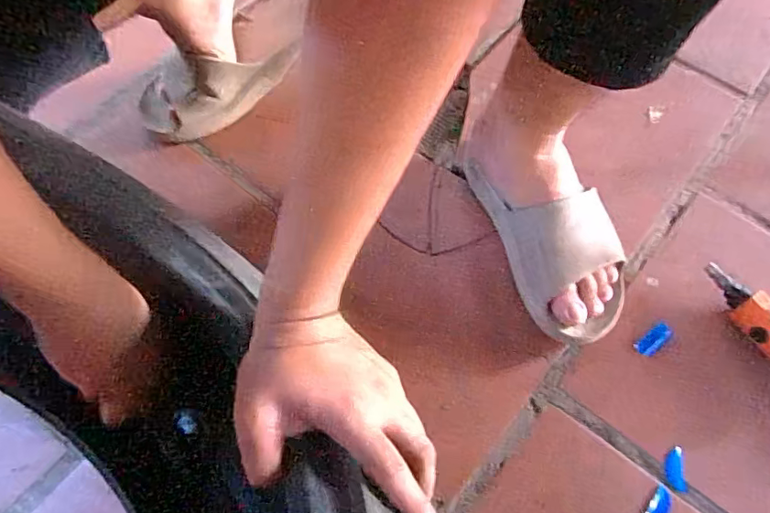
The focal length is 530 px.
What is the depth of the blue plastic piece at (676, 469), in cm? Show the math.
Edge pixels: (673, 446), (678, 492)
True span ≈ 4.4 cm
Span in the image = √((678 − 673)² + (492 − 446)²) = 46 px
Distance = focal length × true span ÷ span in the image = 530 × 4.4 ÷ 46 = 50.7 cm
